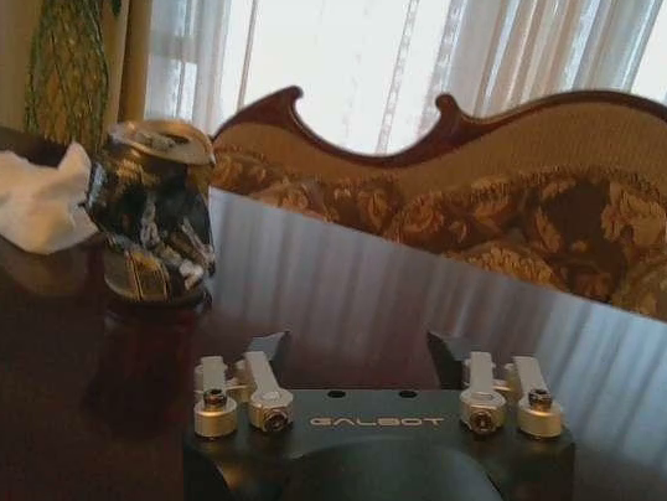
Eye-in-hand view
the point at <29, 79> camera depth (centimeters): 184.0
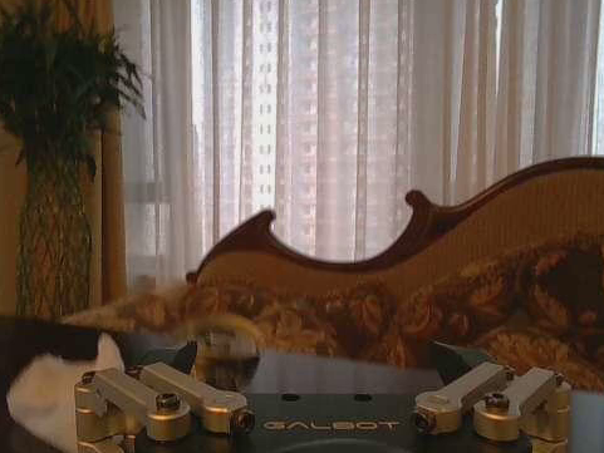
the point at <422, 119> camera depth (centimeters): 218.8
